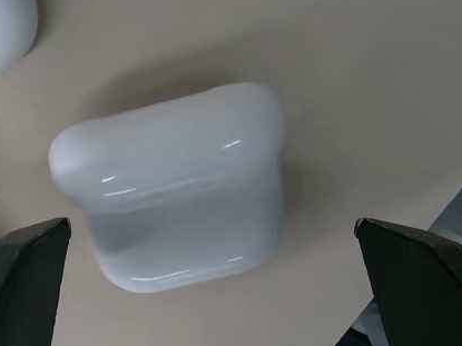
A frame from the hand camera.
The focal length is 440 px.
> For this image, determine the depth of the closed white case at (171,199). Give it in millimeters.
Approximately 101 mm
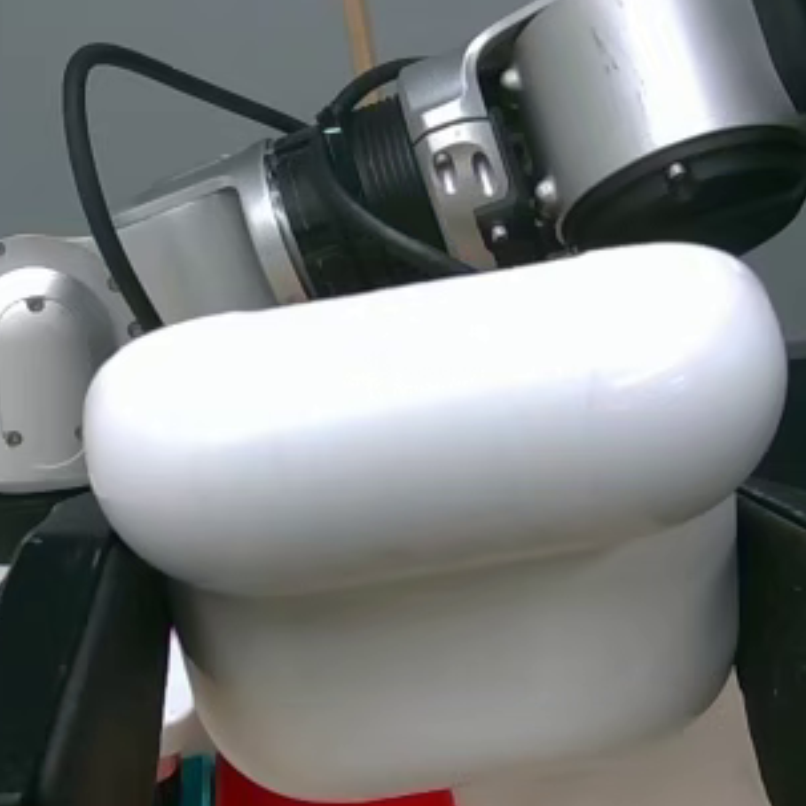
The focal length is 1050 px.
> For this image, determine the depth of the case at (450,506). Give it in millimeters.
Approximately 75 mm
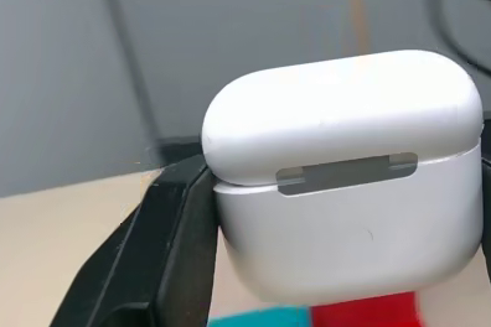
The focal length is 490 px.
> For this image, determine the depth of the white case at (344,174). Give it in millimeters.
Approximately 84 mm
